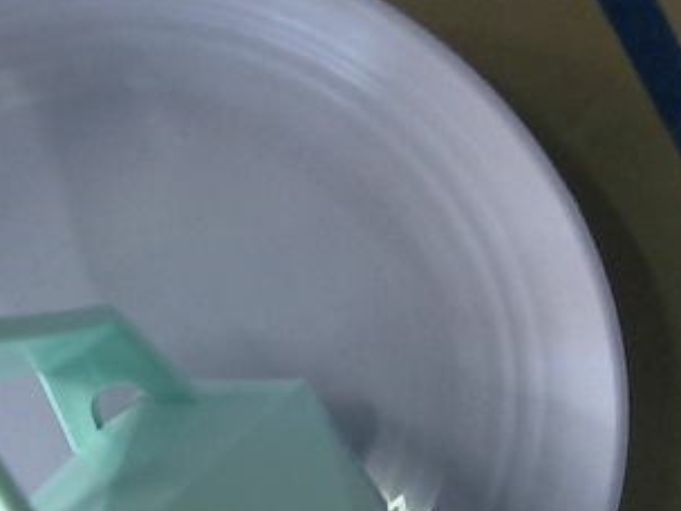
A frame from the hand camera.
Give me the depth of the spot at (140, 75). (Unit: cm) approximately 21.0 cm
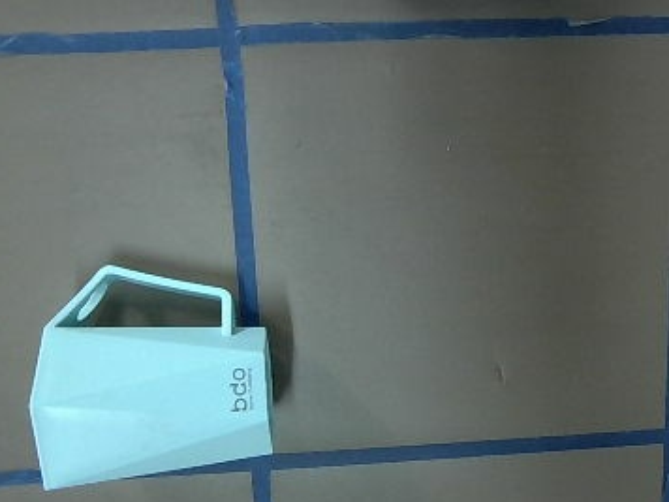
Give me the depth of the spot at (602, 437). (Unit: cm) approximately 50.2 cm
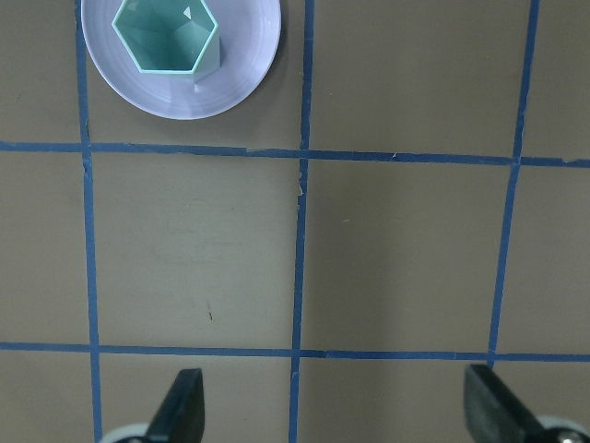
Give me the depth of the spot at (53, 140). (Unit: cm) approximately 47.1 cm
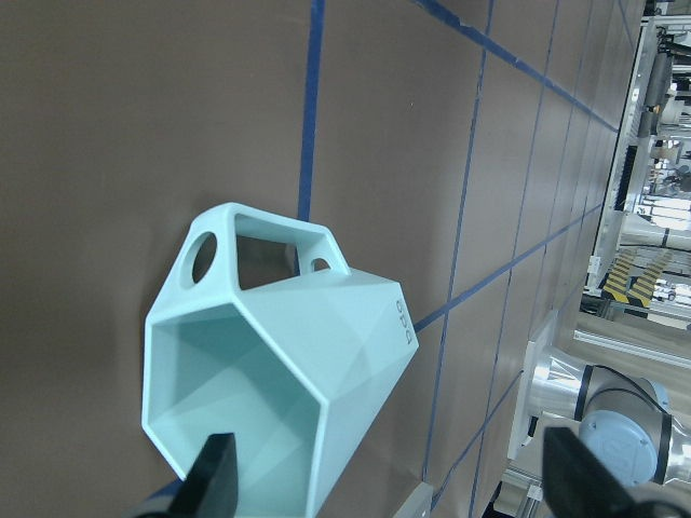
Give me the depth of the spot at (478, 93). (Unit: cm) approximately 43.7 cm
